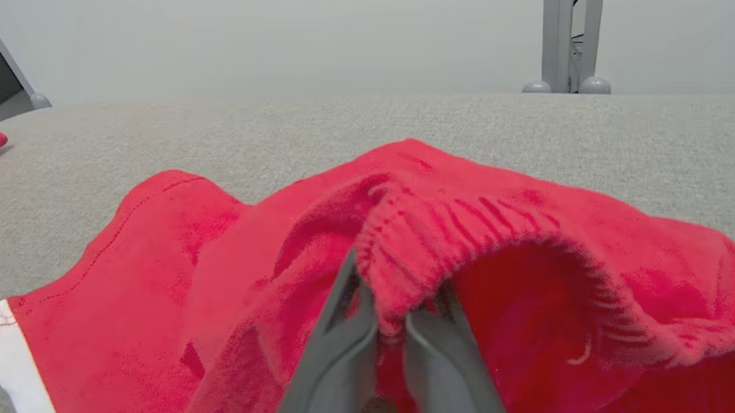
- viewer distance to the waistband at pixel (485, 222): 8.9 centimeters.
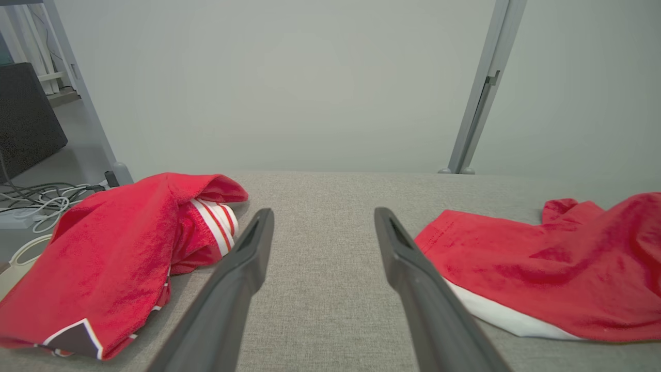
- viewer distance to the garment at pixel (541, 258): 23.2 centimeters.
